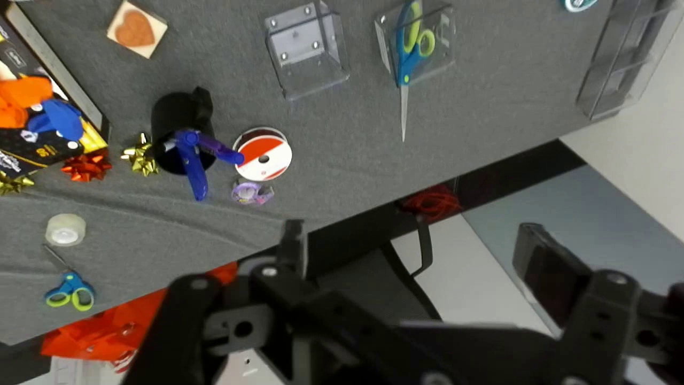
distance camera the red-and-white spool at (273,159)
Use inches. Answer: 27.0 in
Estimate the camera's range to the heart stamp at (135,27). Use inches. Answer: 18.9 in
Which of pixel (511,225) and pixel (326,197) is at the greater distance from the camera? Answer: Pixel (511,225)
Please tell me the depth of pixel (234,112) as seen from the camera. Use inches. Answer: 24.8 in
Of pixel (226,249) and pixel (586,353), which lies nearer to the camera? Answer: Pixel (586,353)
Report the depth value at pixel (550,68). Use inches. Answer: 31.0 in
